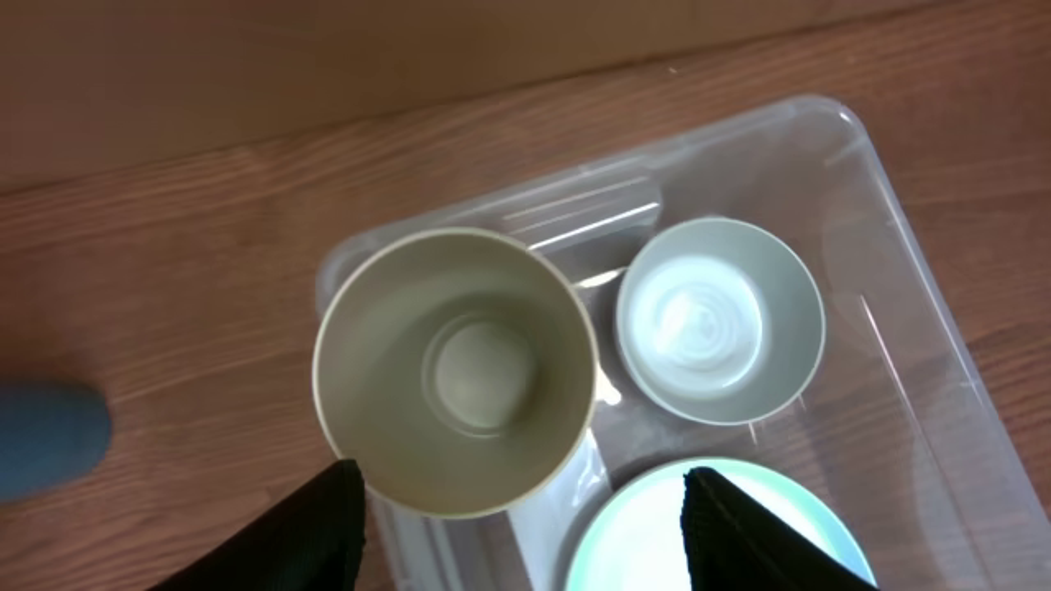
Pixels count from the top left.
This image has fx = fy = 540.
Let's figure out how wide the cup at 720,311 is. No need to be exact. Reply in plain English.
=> From the image, the width of the cup at 720,311 is estimated at 12 centimeters.
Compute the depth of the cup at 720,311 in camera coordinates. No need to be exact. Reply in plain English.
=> The cup at 720,311 appears at a camera distance of 35 centimeters.
